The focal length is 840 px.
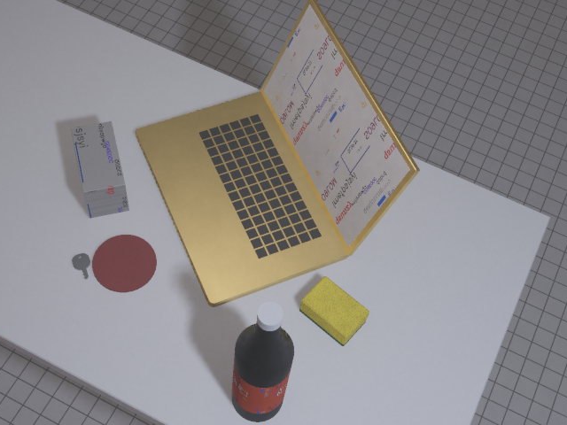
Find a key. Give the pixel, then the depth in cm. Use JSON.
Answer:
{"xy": [81, 263], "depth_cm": 131.9}

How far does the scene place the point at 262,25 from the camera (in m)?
2.58

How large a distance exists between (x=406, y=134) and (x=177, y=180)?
3.786 ft

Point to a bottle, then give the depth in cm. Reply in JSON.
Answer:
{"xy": [261, 366], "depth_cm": 104.4}

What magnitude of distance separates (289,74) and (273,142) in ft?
0.39

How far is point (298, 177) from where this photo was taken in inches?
55.95

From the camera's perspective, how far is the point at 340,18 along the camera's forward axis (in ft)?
8.61

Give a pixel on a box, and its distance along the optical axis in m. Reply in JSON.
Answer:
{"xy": [100, 169], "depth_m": 1.318}

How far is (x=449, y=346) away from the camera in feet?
4.26

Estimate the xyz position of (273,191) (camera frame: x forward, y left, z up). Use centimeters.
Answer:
(140.2, 1.7, 3.5)

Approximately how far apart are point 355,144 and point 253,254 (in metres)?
0.24

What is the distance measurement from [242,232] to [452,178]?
1.250 ft

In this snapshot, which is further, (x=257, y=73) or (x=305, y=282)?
(x=257, y=73)

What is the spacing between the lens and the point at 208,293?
1.30 m

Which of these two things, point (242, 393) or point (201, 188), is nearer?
point (242, 393)

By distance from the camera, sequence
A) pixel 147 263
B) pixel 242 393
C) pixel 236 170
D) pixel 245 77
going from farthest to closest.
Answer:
1. pixel 245 77
2. pixel 236 170
3. pixel 147 263
4. pixel 242 393

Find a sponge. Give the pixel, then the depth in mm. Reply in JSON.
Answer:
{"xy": [334, 311], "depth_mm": 1271}

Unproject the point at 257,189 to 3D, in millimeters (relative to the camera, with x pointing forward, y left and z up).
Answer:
(1401, 43, 38)

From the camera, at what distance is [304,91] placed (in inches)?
54.98

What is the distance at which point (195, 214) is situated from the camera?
4.493ft

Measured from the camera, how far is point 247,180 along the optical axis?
141.0 cm
